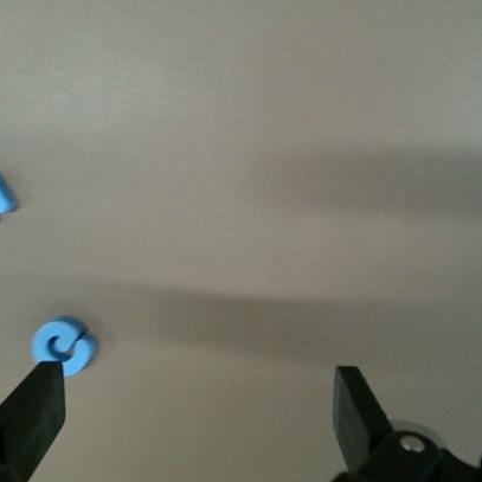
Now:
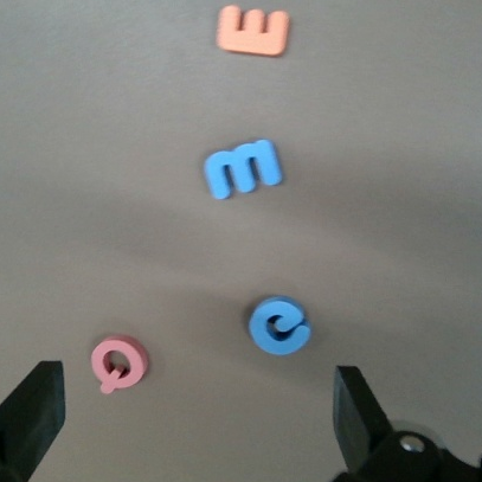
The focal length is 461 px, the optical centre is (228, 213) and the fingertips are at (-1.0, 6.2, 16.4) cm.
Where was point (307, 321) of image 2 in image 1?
[86, 333]
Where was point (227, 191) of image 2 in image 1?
out of view
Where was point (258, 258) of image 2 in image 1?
[22, 285]
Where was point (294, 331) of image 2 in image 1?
[74, 347]
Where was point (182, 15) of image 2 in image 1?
out of view
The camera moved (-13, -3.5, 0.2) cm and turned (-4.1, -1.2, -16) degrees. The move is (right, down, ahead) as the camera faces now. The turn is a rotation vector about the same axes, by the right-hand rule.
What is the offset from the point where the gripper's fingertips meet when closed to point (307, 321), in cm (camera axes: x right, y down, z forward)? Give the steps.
Same point in image 1: (86, 333)
Lens distortion: small
Without the rotation = (86, 333) rotated by (4.1, 1.2, 16) degrees = (76, 257)
Parallax in x = 76 − 307 = -231 px
Pixels from centre = 76 − 228 = -152 px
Depth = (focal length × move right − pixels from centre × move ahead) ÷ parallax = (461 × (-13) − (-152) × 0.2) ÷ (-231) = (-5993 − (-30.4)) ÷ (-231) = -5962.6 ÷ (-231) = 25.8 cm
Right of the camera = (x − centre x) × depth ÷ focal length = (307 − 228) × 25.8 ÷ 461 = 4.4 cm
Down from the camera = (y − centre y) × depth ÷ focal length = (321 − 213) × 25.8 ÷ 461 = 6.0 cm
Offset = (right, down, depth) − fingertips = (4.4, 6.0, 25.8) − (-1.0, 6.2, 16.4) = (5.4, -0.2, 9.4) cm
Would the fingertips close on that exact spot? no
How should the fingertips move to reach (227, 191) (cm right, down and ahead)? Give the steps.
Same point in image 1: out of view, so can't triangulate
Estimated depth ≈ 24.2 cm
Right of the camera = (x − centre x) × depth ÷ focal length = (227 − 228) × 24.2 ÷ 461 = -0.1 cm
Down from the camera = (y − centre y) × depth ÷ focal length = (191 − 213) × 24.2 ÷ 461 = -1.2 cm
Offset = (right, down, depth) − fingertips = (-0.1, -1.2, 24.2) − (-1.0, 6.2, 16.4) = (0.9, -7.4, 7.8) cm
Would the fingertips close on that exact spot? no
